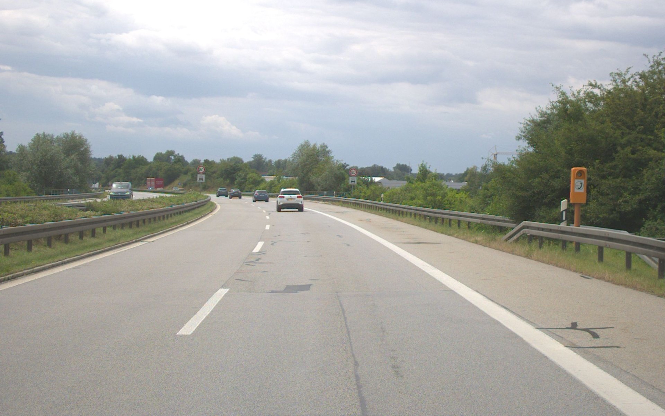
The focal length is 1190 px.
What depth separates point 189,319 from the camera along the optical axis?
47.4ft

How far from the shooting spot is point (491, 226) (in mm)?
40061

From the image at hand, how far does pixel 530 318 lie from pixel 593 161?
18.1 metres

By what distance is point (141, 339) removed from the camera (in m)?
12.6

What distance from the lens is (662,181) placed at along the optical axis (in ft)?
96.6

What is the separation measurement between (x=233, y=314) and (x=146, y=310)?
1250 mm

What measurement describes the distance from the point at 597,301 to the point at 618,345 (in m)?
4.84

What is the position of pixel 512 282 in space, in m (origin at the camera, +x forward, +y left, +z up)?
(19.90, -3.05, -1.31)

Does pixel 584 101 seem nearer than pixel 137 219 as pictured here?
Yes

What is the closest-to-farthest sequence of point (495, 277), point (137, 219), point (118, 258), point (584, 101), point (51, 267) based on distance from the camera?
1. point (495, 277)
2. point (51, 267)
3. point (118, 258)
4. point (584, 101)
5. point (137, 219)

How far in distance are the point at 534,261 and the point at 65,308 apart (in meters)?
12.4

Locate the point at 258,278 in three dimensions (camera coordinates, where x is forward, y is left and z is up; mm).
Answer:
(21406, 1286, -1335)

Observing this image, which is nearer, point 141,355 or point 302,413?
point 302,413

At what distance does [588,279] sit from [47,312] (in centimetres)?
964

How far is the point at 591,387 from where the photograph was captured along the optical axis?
364 inches

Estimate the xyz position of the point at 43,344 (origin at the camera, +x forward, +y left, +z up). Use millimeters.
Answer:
(12002, 2904, -1416)

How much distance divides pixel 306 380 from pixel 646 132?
2386cm

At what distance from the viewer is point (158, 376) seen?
32.6ft

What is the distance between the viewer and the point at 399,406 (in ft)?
28.0

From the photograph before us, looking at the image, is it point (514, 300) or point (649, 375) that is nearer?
point (649, 375)

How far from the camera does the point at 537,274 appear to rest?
71.2 feet

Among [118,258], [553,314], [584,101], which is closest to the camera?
[553,314]

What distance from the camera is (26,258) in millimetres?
23874
